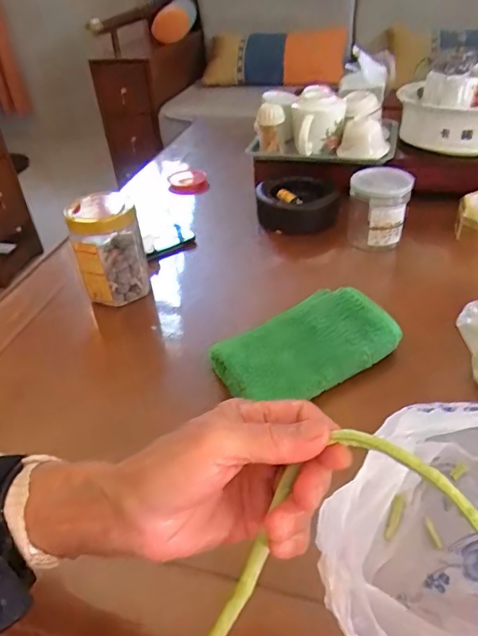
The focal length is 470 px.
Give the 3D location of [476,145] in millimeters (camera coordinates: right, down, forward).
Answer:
(383, -278, 764)

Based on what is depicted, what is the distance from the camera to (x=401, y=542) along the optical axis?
1.186 ft

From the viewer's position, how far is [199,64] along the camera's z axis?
2.160 metres

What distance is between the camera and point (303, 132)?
805 millimetres

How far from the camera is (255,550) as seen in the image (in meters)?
0.234

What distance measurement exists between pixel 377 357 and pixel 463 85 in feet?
1.686

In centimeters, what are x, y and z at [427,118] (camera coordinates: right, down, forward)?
(31.6, -33.4, 79.3)

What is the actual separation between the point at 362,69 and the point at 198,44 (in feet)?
4.238

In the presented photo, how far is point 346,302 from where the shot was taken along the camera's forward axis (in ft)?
1.771

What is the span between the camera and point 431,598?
33.4 cm

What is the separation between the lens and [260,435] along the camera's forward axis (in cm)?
23.2

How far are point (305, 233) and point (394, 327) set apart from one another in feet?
1.013

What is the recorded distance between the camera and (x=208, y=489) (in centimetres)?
22.8

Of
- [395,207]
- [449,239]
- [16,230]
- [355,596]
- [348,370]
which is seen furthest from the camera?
[16,230]

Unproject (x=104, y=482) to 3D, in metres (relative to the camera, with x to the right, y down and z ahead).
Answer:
(-0.069, 0.084, 0.243)

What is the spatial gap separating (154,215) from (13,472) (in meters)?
0.847

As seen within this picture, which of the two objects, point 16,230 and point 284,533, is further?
point 16,230

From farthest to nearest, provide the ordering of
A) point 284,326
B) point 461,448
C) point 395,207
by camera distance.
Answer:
point 395,207 → point 284,326 → point 461,448

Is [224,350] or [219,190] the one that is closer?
[224,350]

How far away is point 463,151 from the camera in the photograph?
0.776 metres

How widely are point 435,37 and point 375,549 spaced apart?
1984 mm

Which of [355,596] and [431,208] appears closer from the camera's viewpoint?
[355,596]

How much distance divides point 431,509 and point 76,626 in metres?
0.285
